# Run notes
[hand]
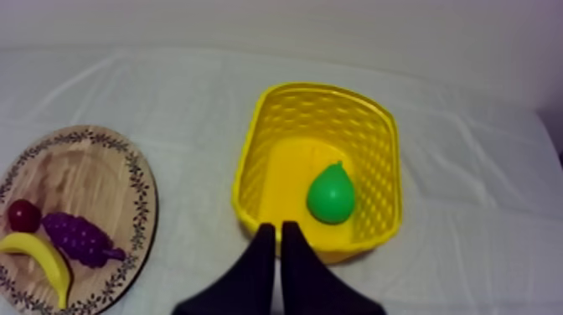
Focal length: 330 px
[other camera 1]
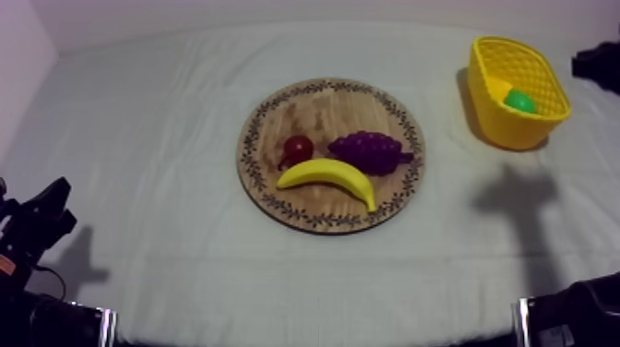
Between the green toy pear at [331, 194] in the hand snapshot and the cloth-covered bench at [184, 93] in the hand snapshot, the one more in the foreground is the green toy pear.
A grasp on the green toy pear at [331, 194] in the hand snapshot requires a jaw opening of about 6.5 centimetres.
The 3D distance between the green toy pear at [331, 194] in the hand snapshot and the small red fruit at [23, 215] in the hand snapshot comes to 41.8 centimetres.
